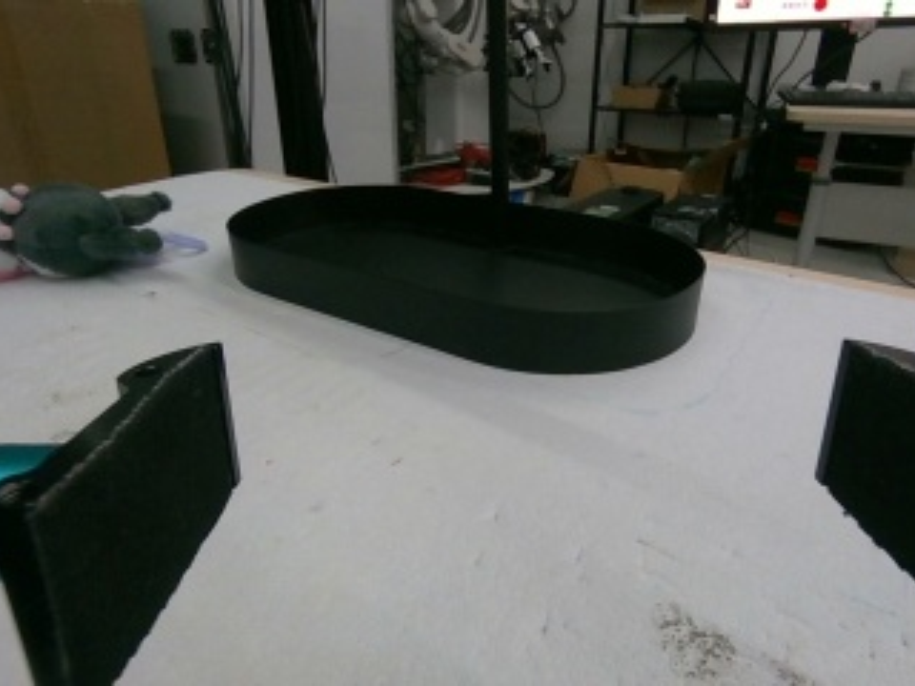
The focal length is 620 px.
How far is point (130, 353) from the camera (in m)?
0.291
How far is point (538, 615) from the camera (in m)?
0.157
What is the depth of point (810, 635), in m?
0.150
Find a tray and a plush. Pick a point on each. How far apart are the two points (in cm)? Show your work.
Tray: pixel (533, 290), depth ≈ 35.5 cm
Plush: pixel (50, 230), depth ≈ 35.9 cm
Difference across the image ≈ 28.2 cm
Depth difference = 35.9 − 35.5 = 0.4 cm
Straight-line distance = √(difference across the image² + depth difference²) = √(28.2² + 0.4²) = 28.2 cm
